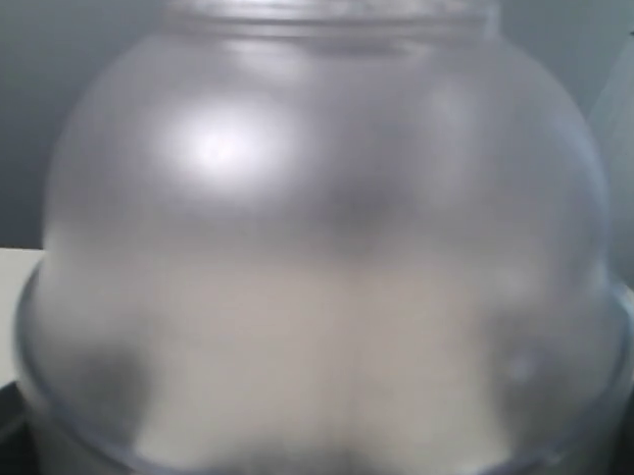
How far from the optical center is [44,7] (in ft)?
2.309

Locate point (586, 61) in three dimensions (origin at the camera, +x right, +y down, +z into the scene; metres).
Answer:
(0.505, -0.330, 0.939)

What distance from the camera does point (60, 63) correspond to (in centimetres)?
74.5

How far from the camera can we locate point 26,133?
0.786 m

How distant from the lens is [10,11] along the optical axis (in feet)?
2.288

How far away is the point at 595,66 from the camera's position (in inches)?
37.45

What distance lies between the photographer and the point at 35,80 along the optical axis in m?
0.750

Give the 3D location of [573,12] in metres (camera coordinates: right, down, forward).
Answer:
(0.451, -0.397, 0.878)

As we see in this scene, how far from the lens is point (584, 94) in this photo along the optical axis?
0.979m

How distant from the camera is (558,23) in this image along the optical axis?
88.6cm

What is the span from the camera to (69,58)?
0.744 m

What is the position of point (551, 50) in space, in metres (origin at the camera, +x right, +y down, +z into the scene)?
(0.429, -0.343, 0.914)
